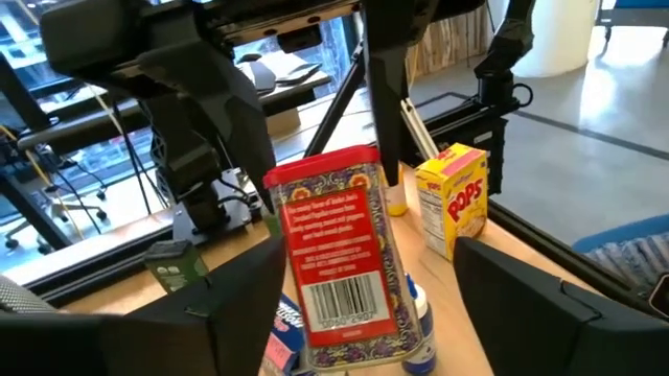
1. Now determine: the point at (x=528, y=135) or the point at (x=220, y=248), which is farther from the camera?
The point at (x=528, y=135).
2. What distance separates the point at (x=500, y=284) from the camera in m? Round it.
0.08 m.
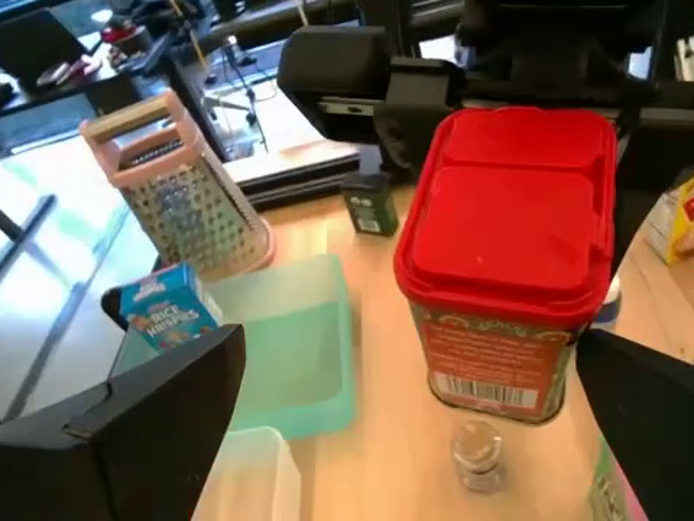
3. Now determine: the point at (x=551, y=361) or the point at (x=242, y=465), which is farther from the camera?
The point at (x=242, y=465).
4. What distance separates the point at (x=78, y=294) from the camera in m? Round it.
2.23 m.
